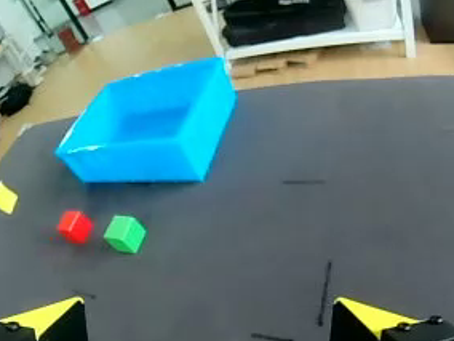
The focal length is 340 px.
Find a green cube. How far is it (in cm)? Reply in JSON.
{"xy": [123, 234], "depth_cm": 35.8}
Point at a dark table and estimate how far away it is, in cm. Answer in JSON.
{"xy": [446, 231], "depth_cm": 24.5}
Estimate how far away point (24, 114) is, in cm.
321.2
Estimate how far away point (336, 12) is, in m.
1.561
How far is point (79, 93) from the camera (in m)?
2.812
